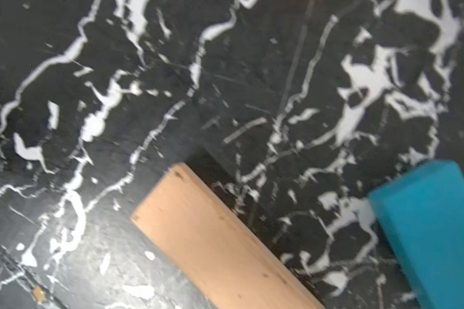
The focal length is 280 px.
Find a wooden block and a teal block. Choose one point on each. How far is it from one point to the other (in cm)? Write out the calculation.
Wooden block: at (182, 215), depth ≈ 11.4 cm
Teal block: at (427, 211), depth ≈ 10.6 cm
Difference in the image plane ≈ 9.3 cm
Depth difference = 11.4 - 10.6 = 0.8 cm
Total distance = √(difference in the image plane² + depth difference²) = √(9.3² + 0.8²) = 9.3 cm
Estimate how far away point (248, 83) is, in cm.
12.0
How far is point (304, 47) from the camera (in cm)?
11.6
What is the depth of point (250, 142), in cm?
12.3
